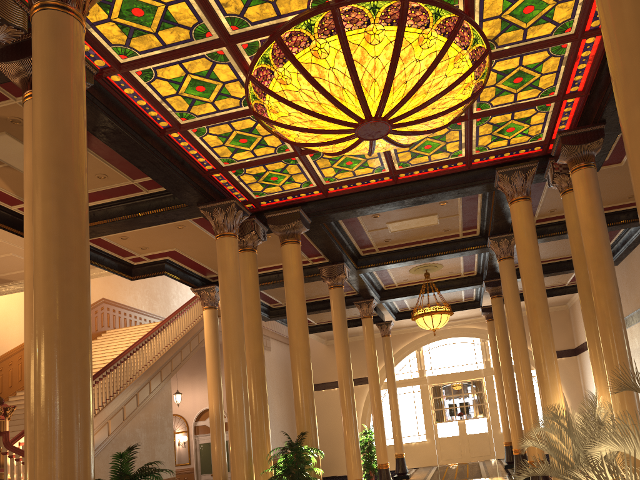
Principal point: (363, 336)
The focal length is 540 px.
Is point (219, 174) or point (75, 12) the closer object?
point (75, 12)

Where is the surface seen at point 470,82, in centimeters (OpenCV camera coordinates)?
(124, -303, 646)

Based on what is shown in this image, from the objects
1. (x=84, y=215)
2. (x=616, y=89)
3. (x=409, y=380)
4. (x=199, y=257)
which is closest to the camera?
(x=616, y=89)

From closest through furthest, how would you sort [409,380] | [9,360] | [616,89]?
1. [616,89]
2. [9,360]
3. [409,380]

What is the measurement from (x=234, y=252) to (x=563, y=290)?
1439 cm

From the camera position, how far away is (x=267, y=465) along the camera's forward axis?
9013mm

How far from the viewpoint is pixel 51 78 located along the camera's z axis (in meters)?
3.89

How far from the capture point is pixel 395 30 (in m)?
5.47

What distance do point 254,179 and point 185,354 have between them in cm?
858

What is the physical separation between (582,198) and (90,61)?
639 cm

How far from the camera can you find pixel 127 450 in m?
4.47

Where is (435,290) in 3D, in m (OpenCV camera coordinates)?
(2.25, -1.42, 16.85)

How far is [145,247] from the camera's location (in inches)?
438

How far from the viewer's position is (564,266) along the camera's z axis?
53.1 feet

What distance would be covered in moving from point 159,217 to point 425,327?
26.1 feet

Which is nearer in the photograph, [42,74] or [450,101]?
[42,74]

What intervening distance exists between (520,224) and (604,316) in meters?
2.11

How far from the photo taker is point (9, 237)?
10.2 m

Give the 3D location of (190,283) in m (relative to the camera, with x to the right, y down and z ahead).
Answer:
(-4.20, -1.30, 13.21)

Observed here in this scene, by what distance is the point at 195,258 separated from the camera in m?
12.2

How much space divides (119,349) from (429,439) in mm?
13695

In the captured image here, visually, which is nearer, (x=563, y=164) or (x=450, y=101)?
(x=450, y=101)

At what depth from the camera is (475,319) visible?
978 inches
